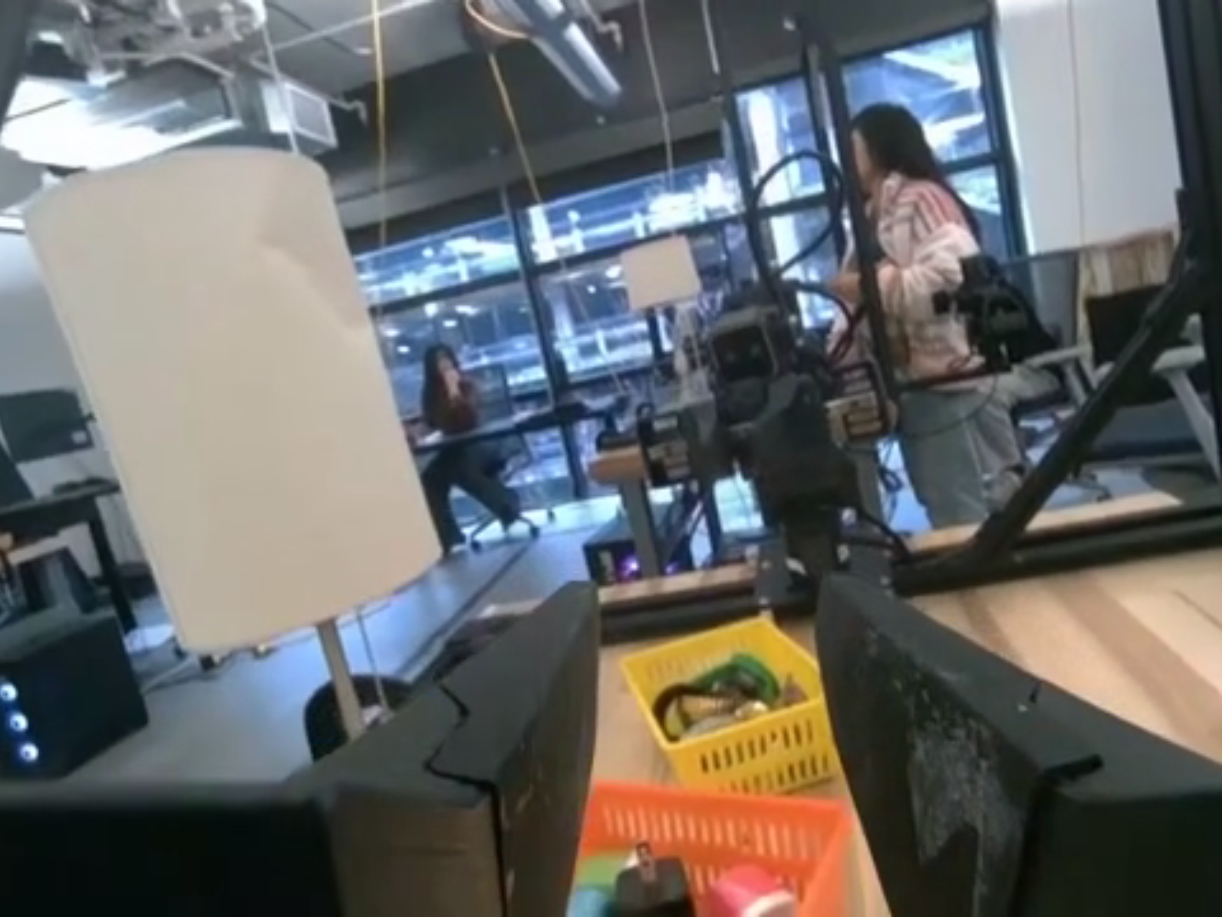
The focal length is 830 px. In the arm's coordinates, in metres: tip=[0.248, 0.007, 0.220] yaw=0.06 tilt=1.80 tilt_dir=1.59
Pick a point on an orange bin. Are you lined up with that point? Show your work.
Orange bin: at (719, 829)
Spot straight below the gripper: below the picture
Offset right in the picture ~ -0.014 m
Offset up in the picture ~ 0.270 m
Picture right, in the arm's axes = (cos(yaw), sin(yaw)) = (cos(0.06), sin(0.06)) = (0.998, 0.060)
Picture up, in the arm's axes = (-sin(yaw), cos(yaw)) = (-0.060, 0.998)
Move = offset right * picture right + offset up * picture up = -0.014 * (0.998, 0.060) + 0.270 * (-0.060, 0.998) = (-0.030, 0.269) m
Goal = tip + move = (0.248, 0.007) + (-0.030, 0.269) = (0.218, 0.276) m
Distance to move = sqrt((-0.030)**2 + 0.269**2) = 0.271 m
Lined up (within 0.02 m)? 0.271 >= 0.02, so no
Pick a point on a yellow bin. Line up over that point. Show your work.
Yellow bin: at (770, 755)
Spot straight below the gripper: below the picture
Offset right in the picture ~ 0.021 m
Offset up in the picture ~ 0.348 m
Picture right, in the arm's axes = (cos(yaw), sin(yaw)) = (cos(0.06), sin(0.06)) = (0.998, 0.060)
Picture up, in the arm's axes = (-sin(yaw), cos(yaw)) = (-0.060, 0.998)
Move = offset right * picture right + offset up * picture up = 0.021 * (0.998, 0.060) + 0.348 * (-0.060, 0.998) = (0.000, 0.349) m
Goal = tip + move = (0.248, 0.007) + (0.000, 0.349) = (0.248, 0.356) m
Distance to move = sqrt(0.000**2 + 0.349**2) = 0.349 m
Lined up to begin with (within 0.02 m)? 0.349 >= 0.02, so no
